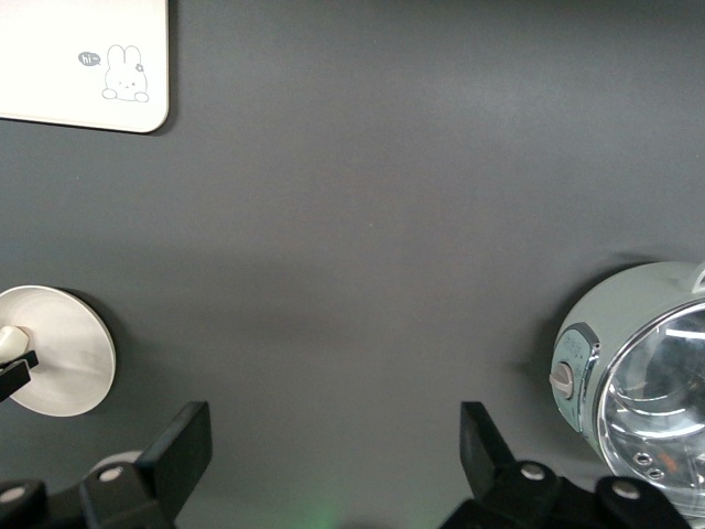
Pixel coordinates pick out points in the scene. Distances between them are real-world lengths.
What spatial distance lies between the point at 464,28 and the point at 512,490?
496 millimetres

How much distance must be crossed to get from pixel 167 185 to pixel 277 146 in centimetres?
15.3

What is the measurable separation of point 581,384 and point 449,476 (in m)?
0.267

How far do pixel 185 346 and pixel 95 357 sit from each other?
0.139m

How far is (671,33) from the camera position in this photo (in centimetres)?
45.3

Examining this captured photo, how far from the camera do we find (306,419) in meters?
0.609

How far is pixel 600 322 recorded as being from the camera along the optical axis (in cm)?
45.1

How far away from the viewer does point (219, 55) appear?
0.500 metres

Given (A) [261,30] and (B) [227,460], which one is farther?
(B) [227,460]

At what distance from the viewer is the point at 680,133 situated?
47.5 cm

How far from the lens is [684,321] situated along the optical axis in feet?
1.554

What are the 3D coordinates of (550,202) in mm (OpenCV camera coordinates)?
(232, -76, 506)

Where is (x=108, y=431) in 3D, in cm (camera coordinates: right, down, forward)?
(-37.8, 25.3, 64.6)

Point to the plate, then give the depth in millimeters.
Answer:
(66,353), 614 millimeters

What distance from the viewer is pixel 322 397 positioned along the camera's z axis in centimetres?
59.8

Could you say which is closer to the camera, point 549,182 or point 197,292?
point 549,182

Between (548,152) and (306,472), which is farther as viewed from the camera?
(306,472)

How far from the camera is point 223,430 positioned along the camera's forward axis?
626mm
